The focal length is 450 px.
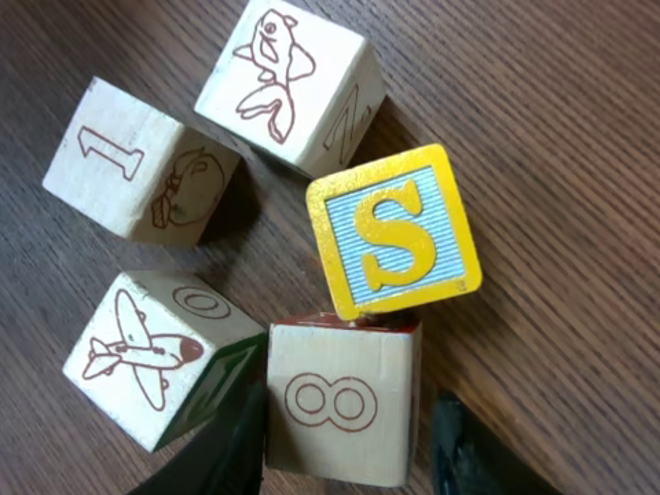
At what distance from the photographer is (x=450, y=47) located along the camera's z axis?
0.384 feet

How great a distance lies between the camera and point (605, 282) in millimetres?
105

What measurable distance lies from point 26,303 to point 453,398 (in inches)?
5.44

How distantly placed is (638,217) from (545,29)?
5.3cm

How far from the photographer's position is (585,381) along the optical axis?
10.5 cm

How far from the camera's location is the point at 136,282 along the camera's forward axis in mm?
105

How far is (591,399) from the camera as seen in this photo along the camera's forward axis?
0.105 m

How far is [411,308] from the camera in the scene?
0.381 feet

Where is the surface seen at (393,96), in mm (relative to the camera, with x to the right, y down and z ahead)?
(17, -41, 120)

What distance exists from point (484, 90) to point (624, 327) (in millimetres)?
68

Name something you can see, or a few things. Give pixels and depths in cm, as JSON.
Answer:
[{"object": "plane cube", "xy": [153, 356], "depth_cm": 10.1}, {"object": "fish cube", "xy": [285, 80], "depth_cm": 9.6}]

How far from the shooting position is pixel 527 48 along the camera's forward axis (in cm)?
11.2

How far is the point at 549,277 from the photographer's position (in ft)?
0.355

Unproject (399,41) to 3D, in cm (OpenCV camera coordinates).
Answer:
(1.9, -5.6, 12.0)

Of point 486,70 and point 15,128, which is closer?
point 486,70

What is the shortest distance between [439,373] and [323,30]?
0.282ft

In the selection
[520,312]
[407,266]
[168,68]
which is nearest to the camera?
[407,266]

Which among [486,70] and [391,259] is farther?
[486,70]
